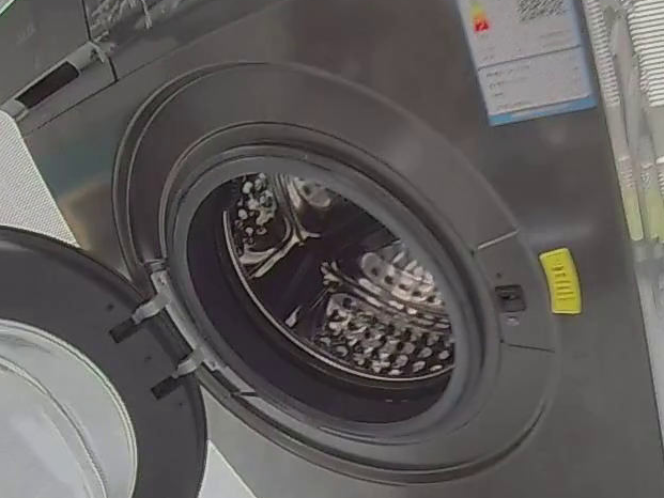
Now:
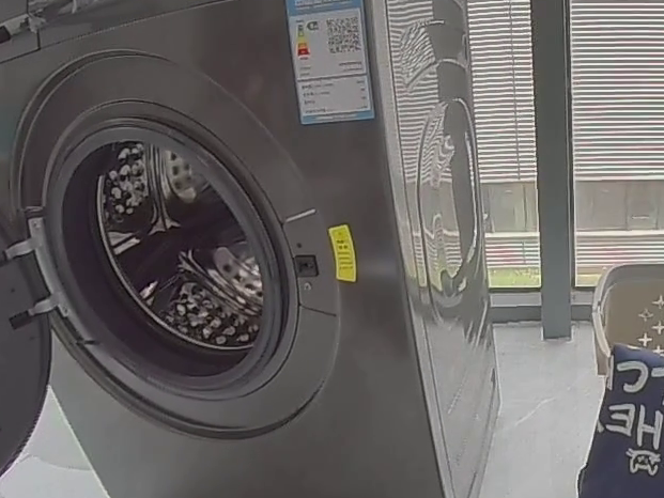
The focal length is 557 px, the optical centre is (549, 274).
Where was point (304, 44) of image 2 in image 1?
[481, 16]
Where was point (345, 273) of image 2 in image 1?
[565, 304]
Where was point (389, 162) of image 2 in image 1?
[615, 160]
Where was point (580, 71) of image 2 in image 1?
out of view
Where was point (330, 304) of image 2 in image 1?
[545, 339]
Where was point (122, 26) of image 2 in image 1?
[216, 31]
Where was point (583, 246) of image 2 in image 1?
out of view
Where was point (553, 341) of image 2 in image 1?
out of view
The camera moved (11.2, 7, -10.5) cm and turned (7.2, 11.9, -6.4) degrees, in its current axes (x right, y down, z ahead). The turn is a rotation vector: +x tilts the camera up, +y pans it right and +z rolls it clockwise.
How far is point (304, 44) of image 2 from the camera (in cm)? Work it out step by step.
Match in image 1: (481, 16)
Lens distortion: too large to triangulate
Estimated depth: about 41.8 cm
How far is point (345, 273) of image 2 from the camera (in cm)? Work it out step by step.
Match in image 1: (565, 304)
Lens distortion: small
Corrected for the turn = (565, 304) rotated by (-7.2, -11.9, 6.4) degrees = (440, 371)
Parallax in y = 371 - 273 = 98 px
Pixels from centre = 371 - 274 = 97 px
Depth = (focal length * move down - pixels from centre * move ahead) / parallax = (557 * 7 - 97 * (-10.5)) / 98 = (3899 - (-1018.5)) / 98 = 4917.5 / 98 = 50.2 cm
